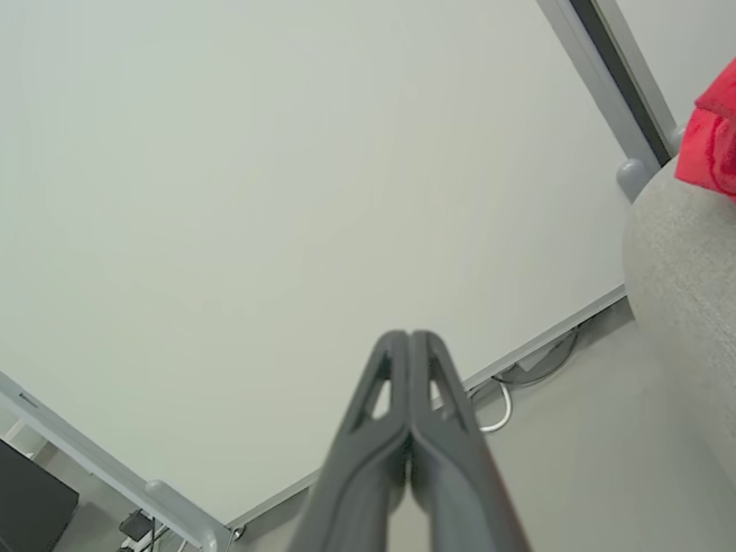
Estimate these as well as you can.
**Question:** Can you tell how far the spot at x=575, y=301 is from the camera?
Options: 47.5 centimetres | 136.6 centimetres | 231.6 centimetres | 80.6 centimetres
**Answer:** 80.6 centimetres

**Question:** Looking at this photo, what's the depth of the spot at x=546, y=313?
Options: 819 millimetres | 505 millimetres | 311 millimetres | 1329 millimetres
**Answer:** 819 millimetres

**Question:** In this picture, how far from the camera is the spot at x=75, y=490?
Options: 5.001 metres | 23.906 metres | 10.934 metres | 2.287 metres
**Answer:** 2.287 metres

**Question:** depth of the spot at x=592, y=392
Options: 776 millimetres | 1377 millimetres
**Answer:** 776 millimetres

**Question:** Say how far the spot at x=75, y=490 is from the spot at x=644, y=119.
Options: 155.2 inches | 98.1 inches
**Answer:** 98.1 inches

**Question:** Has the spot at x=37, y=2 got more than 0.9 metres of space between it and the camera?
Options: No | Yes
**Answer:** No

